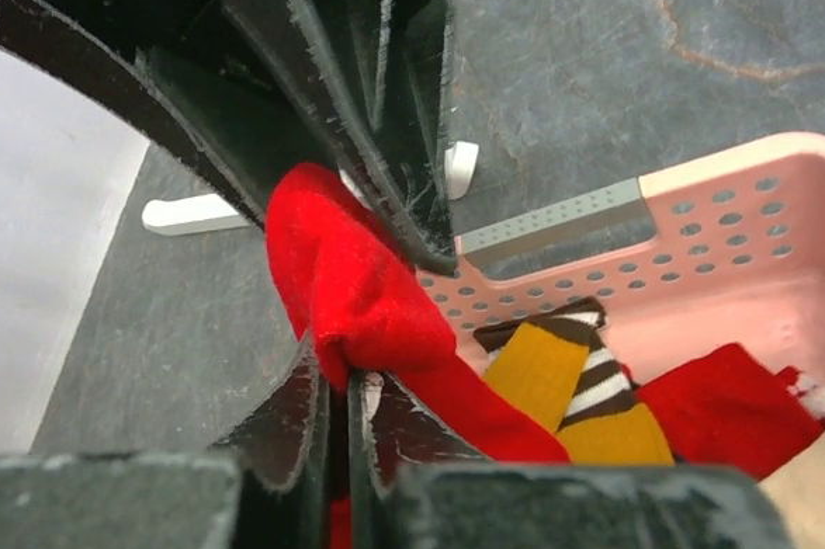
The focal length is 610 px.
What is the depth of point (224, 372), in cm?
47.1
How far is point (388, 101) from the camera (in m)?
0.148
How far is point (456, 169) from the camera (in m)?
0.391
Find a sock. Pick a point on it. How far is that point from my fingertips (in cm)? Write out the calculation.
Where the fingertips would meet: pixel (343, 342), depth ≈ 14.9 cm
Sock: pixel (732, 419), depth ≈ 23.1 cm
Ahead = object depth - fingertip depth = 23.1 - 14.9 = 8.2 cm
Right of the fingertips ≈ 14.9 cm
Down from the fingertips ≈ 4.0 cm
Total distance = √(ahead² + right² + down²) = √(8.2² + 14.9² + 4.0²) = 17.5 cm
